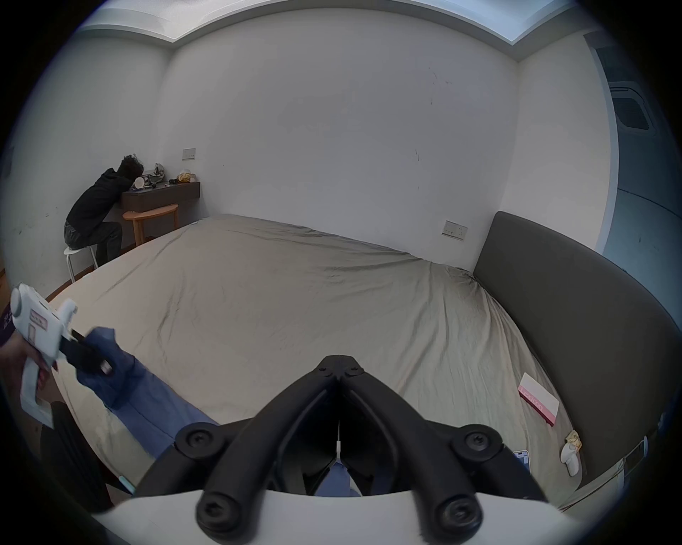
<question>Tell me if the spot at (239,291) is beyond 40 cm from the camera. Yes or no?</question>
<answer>yes</answer>
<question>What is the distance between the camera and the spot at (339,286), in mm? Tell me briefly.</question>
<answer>The range from the camera to the spot at (339,286) is 791 mm.</answer>
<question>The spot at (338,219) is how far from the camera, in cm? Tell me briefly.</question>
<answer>Measured from the camera, the spot at (338,219) is 131.8 cm away.</answer>
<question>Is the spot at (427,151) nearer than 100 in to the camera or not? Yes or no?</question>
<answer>yes</answer>
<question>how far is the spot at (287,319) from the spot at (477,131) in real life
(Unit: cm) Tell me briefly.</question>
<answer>Straight-line distance, the spot at (477,131) to the spot at (287,319): 154.3 cm.</answer>
